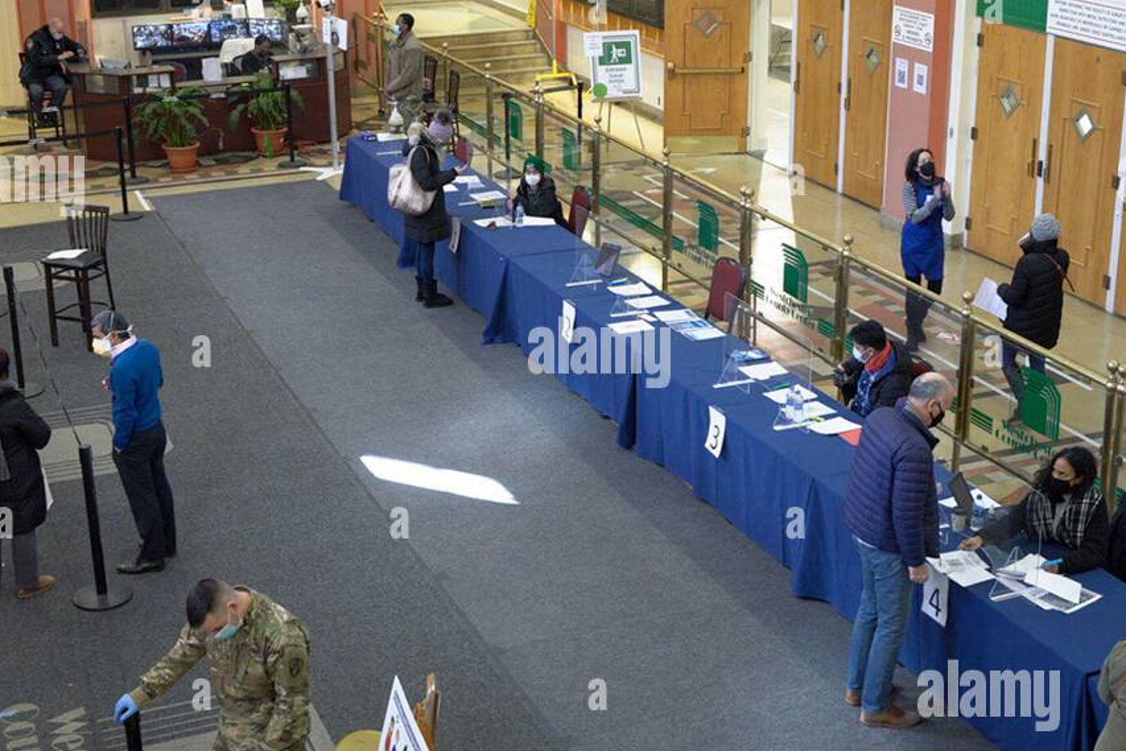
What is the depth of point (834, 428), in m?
9.430
